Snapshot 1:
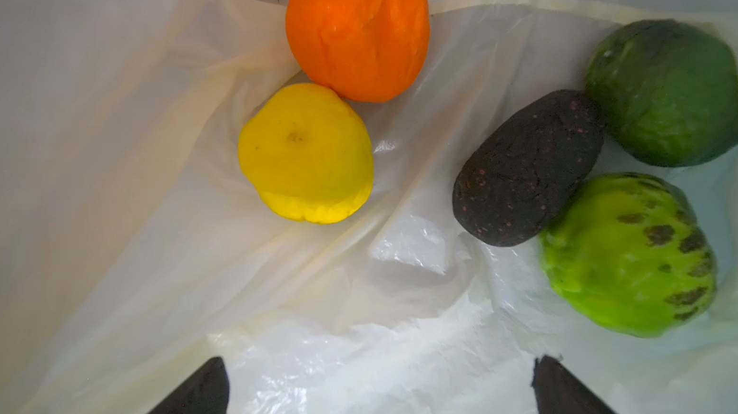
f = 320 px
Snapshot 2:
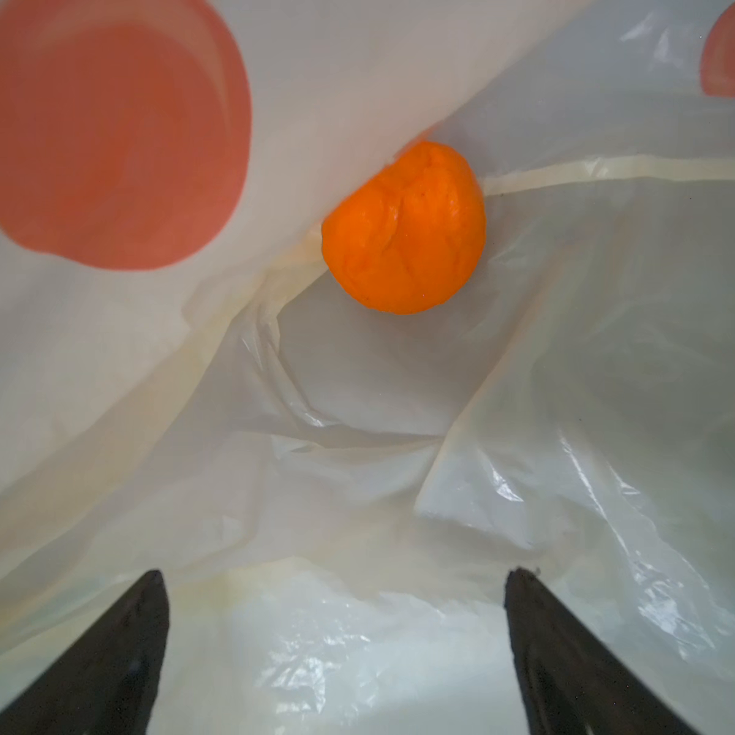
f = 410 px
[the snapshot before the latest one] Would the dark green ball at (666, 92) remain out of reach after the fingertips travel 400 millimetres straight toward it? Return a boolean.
false
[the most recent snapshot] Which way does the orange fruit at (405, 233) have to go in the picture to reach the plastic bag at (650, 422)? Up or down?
down
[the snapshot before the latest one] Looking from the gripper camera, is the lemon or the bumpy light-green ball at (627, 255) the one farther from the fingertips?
the bumpy light-green ball
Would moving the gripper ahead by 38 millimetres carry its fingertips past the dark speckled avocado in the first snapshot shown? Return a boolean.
false
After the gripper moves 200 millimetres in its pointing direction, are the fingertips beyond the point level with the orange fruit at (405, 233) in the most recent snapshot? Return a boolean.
true
